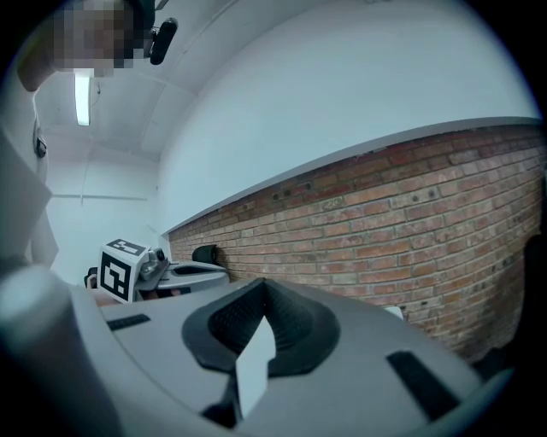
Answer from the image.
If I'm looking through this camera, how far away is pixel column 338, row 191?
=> 20.7 in.
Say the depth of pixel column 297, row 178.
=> 24.9 in.
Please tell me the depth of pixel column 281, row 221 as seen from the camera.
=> 26.9 in.
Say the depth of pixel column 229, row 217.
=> 36.2 in.
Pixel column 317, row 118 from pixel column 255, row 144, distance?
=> 12.5 in.
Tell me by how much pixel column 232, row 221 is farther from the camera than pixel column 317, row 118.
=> 18.4 in.
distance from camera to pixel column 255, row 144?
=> 23.7 in.
